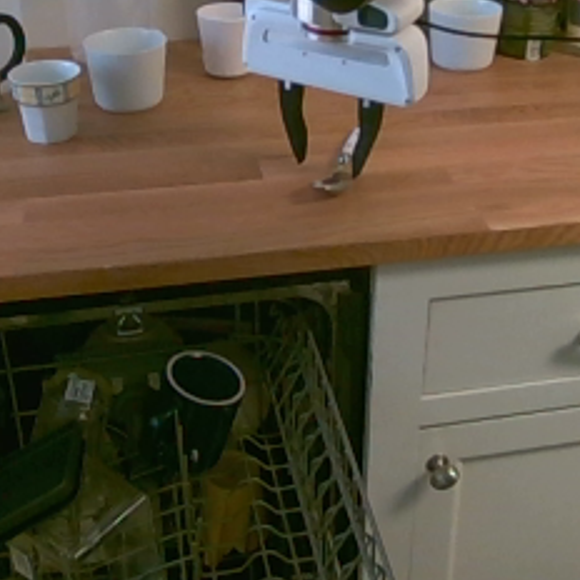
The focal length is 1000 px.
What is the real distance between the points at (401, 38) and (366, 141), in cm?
12.8
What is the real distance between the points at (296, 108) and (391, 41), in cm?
15.7
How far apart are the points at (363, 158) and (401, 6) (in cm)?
17.3
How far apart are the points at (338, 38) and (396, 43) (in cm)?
6.3
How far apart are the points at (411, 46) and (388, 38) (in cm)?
2.4
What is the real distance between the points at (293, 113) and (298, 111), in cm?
0.9
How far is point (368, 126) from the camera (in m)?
1.021
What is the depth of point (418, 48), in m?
0.967
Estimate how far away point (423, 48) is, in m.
0.976
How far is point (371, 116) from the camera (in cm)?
101.5
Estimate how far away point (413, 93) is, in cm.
97.1
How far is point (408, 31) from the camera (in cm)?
96.5
